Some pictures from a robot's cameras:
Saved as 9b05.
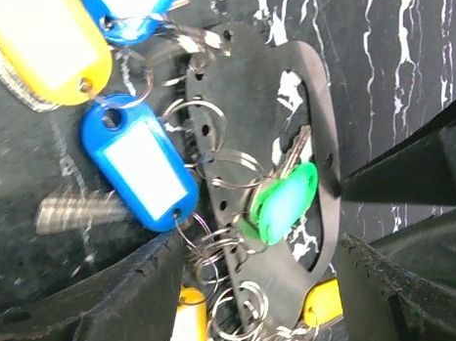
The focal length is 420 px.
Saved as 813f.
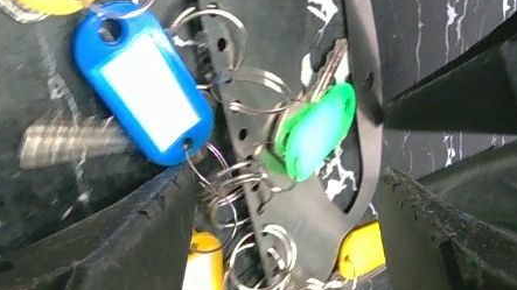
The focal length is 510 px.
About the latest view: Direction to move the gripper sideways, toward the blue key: left.
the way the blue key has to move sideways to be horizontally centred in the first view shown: right.
